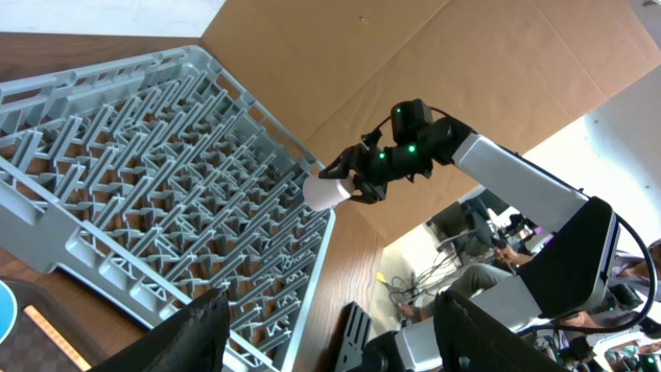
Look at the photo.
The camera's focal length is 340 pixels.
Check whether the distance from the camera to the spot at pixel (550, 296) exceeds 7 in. Yes
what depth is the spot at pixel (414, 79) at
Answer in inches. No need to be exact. Maybe 34 in.
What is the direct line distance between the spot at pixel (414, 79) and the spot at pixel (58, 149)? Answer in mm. Best guess: 736 mm.
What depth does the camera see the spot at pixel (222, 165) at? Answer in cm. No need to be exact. Roughly 66 cm.
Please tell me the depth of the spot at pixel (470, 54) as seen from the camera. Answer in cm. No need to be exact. Close to 81 cm.
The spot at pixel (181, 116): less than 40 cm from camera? No
